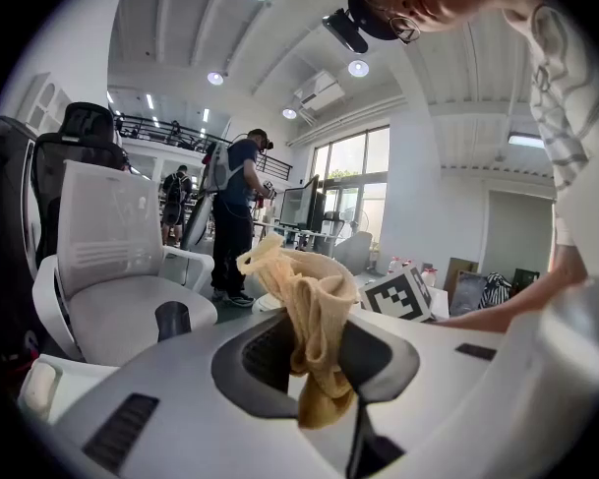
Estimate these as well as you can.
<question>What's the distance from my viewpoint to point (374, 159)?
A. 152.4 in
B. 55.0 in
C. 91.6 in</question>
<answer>A.</answer>
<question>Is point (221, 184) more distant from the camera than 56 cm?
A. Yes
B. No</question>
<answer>A.</answer>
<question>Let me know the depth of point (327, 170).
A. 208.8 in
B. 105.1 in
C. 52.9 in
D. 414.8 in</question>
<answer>A.</answer>
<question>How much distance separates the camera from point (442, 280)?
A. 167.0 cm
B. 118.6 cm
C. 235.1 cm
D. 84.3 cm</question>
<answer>C.</answer>
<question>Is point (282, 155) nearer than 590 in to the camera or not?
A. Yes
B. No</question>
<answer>A.</answer>
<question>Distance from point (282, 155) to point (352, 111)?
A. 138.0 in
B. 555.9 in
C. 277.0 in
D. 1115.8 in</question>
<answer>A.</answer>
